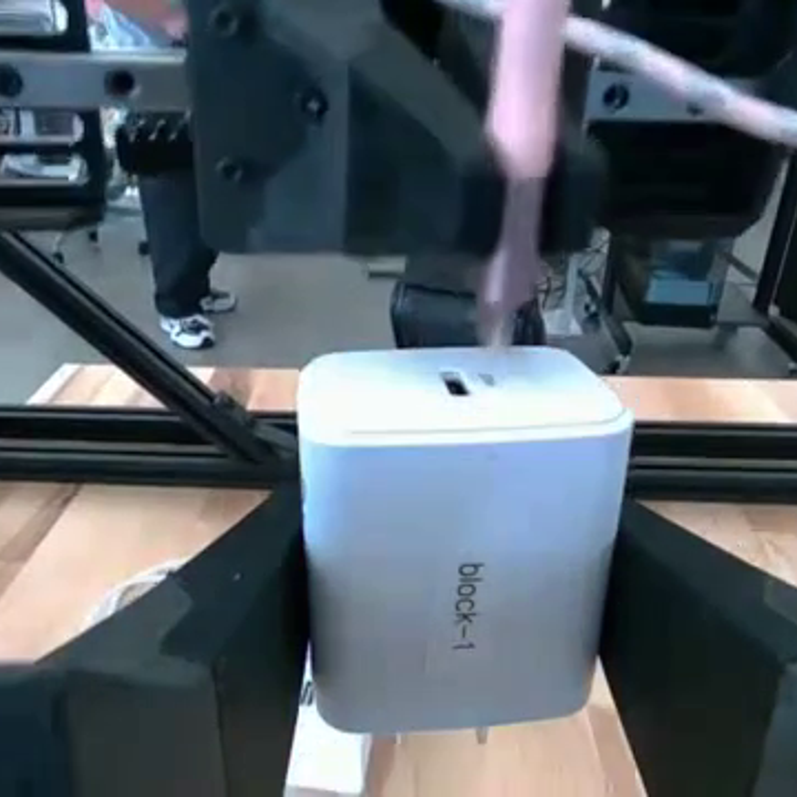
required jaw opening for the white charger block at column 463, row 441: 4cm.
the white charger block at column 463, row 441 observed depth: 8cm.
